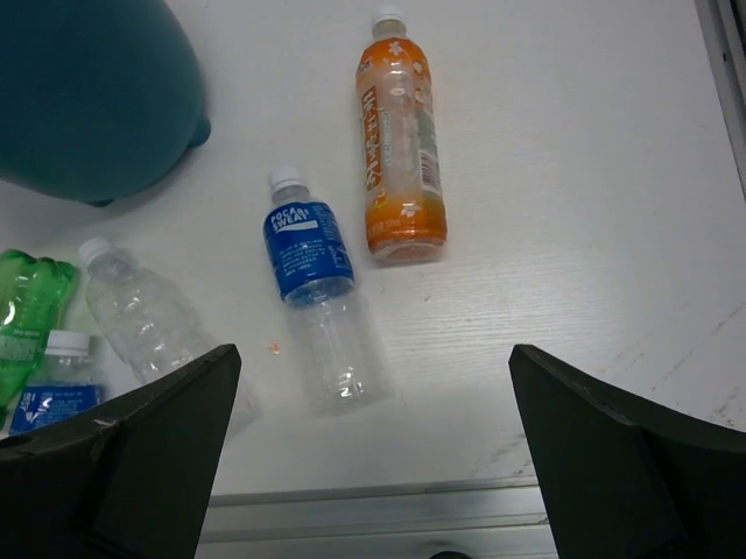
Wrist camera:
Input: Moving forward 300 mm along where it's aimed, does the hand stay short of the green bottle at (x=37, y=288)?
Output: no
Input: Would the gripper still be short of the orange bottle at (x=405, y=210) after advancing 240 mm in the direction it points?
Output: no
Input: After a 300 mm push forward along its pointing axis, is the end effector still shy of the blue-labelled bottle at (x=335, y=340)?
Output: no
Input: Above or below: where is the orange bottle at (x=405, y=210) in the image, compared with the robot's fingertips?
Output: above
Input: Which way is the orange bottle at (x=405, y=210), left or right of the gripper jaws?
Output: right
